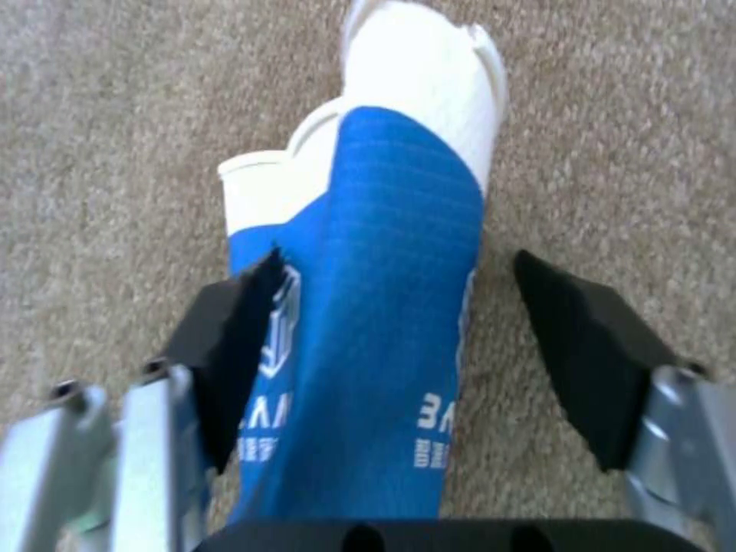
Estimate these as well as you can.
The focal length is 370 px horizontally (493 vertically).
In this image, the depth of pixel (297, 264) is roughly 14.0cm.
